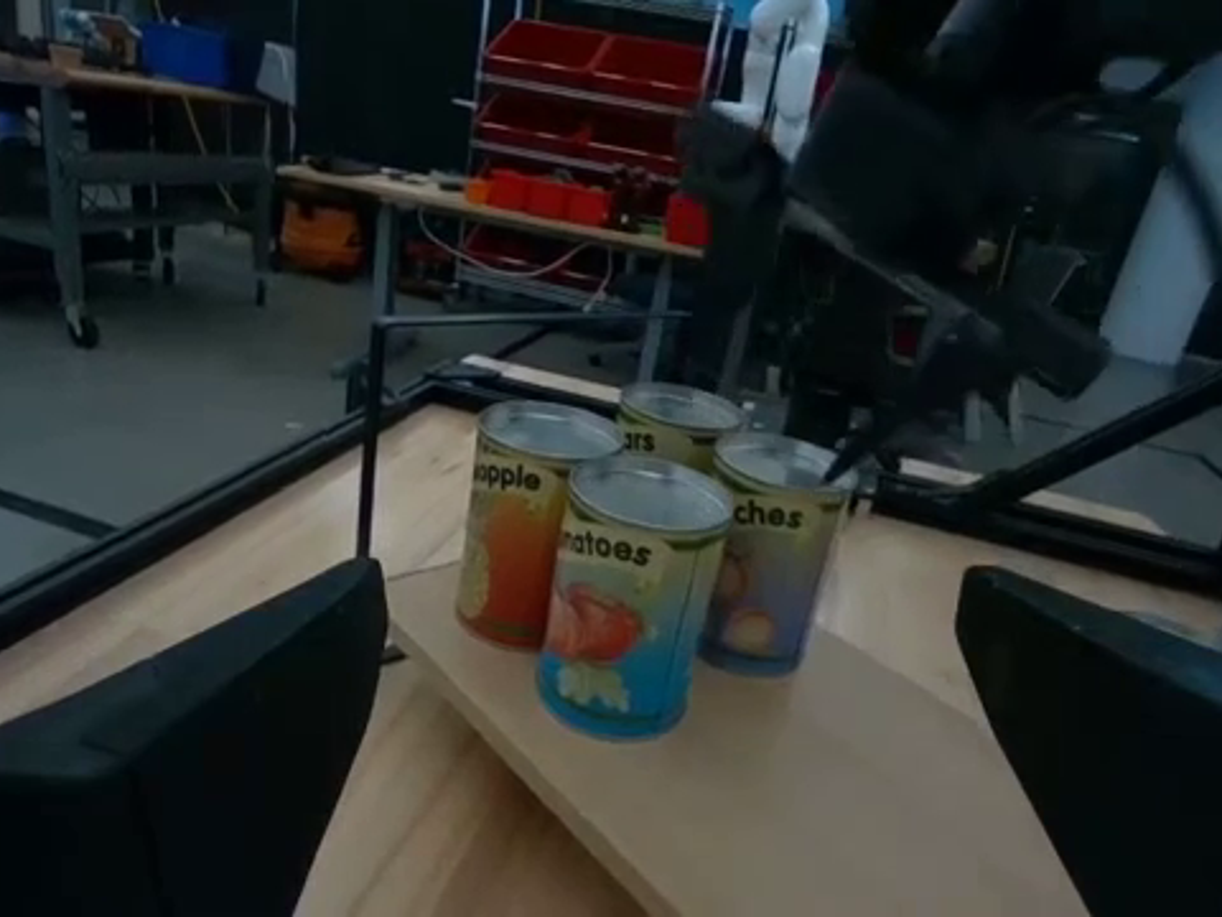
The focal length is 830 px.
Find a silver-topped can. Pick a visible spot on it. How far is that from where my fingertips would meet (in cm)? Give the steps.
Where the fingertips would meet: at (692, 610), depth: about 11.0 cm
Silver-topped can: at (772, 467), depth: about 37.4 cm
Ahead = object depth - fingertip depth = 37.4 - 11.0 = 26.4 cm
Right of the fingertips: about 6.1 cm
Down from the fingertips: about -1.8 cm
Total distance = sqrt(ahead^2 + right^2 + down^2) = sqrt(26.4^2 + 6.1^2 + (-1.8)^2) = 27.2 cm
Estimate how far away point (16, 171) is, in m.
3.42
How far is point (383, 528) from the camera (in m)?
0.56
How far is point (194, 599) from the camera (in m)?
0.44
